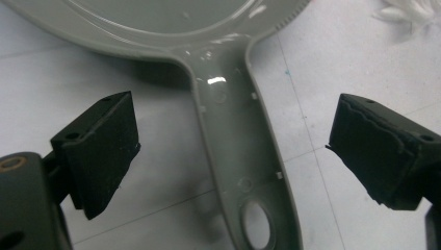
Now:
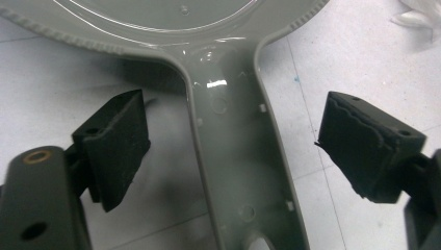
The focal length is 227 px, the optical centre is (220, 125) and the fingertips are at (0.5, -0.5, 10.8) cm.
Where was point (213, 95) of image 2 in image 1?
[213, 87]
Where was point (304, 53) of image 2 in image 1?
[293, 49]
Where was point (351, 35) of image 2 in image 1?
[335, 31]
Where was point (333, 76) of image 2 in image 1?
[320, 68]
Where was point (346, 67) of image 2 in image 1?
[332, 59]
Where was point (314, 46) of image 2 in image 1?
[302, 42]
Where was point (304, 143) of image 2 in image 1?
[295, 128]
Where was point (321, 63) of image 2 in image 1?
[309, 57]
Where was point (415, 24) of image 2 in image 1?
[394, 18]
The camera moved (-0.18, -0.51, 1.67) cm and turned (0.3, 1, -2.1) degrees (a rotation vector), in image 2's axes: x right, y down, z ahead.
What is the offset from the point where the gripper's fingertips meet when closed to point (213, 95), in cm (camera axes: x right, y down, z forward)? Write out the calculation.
Same point in image 1: (213, 87)
Lens distortion: small
With the camera's turn undone = (213, 87) rotated by (-0.3, -1, 2.1) degrees = (210, 88)
Disparity in y = 88 - 95 = -7 px, too small to triangulate
Depth by eye ≈ 8.6 cm
Right of the camera = (x - centre x) × depth / focal length = (213 - 220) × 8.6 / 227 = -0.3 cm
Down from the camera = (y - centre y) × depth / focal length = (95 - 125) × 8.6 / 227 = -1.1 cm
From the fingertips = (right, down, depth) - fingertips = (-0.3, -1.1, 8.6) - (0.5, -0.5, 10.8) = (-0.8, -0.6, -2.2) cm
Between the fingers? maybe
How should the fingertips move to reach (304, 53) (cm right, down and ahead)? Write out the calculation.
Same point in image 1: (293, 49)
Lens distortion: small
With the camera's turn undone = (293, 49) rotated by (-0.3, -1, 2.1) degrees = (291, 53)
Disparity in x = 291 - 304 = -13 px
Pixels from centre = 291 - 220 = 71 px
Depth = (focal length × move right - pixels from centre × move ahead) / disparity = (227 × (-0.18) - 71 × 1.67) / (-13) = (-40.86 - 118.57) / (-13) = -159.43 / (-13) = 12.3 cm
Right of the camera = (x - centre x) × depth / focal length = (304 - 220) × 12.3 / 227 = 4.6 cm
Down from the camera = (y - centre y) × depth / focal length = (53 - 125) × 12.3 / 227 = -3.9 cm
From the fingertips = (right, down, depth) - fingertips = (4.6, -3.9, 12.3) - (0.5, -0.5, 10.8) = (4.1, -3.4, 1.5) cm
Between the fingers? no
